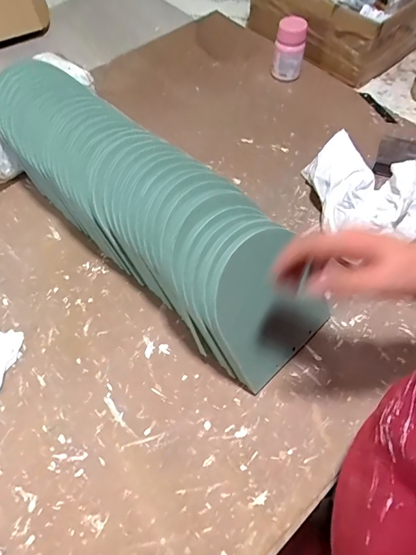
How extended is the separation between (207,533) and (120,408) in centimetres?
16.2

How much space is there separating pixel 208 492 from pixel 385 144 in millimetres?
573

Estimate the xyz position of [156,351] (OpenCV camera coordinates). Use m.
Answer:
(-0.066, 0.096, 0.489)

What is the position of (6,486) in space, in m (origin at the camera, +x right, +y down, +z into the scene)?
(-0.222, 0.231, 0.415)

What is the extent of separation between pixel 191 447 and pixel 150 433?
2.00 inches

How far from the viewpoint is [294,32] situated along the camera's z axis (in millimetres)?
695

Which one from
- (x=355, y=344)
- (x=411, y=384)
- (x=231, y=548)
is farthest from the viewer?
(x=355, y=344)

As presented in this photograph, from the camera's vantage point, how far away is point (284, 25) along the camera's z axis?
0.71m

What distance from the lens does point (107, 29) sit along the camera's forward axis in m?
0.92

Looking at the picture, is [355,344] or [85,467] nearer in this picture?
[85,467]

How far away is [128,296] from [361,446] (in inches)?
13.55

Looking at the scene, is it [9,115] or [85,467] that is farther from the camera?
[9,115]

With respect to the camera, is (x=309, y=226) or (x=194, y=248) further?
(x=309, y=226)

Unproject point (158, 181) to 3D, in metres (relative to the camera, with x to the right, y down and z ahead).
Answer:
(-0.058, -0.113, 0.443)

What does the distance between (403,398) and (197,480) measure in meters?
0.25

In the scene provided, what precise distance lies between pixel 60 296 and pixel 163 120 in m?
0.43

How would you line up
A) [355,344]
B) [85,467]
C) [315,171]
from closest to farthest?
[85,467], [355,344], [315,171]

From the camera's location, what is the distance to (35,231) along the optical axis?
0.60 m

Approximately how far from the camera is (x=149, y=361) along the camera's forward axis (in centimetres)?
48.3

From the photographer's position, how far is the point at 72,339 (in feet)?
1.64

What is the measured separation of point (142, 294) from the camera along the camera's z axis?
53.2cm

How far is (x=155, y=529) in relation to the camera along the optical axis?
1.284ft

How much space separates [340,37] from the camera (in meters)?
0.69
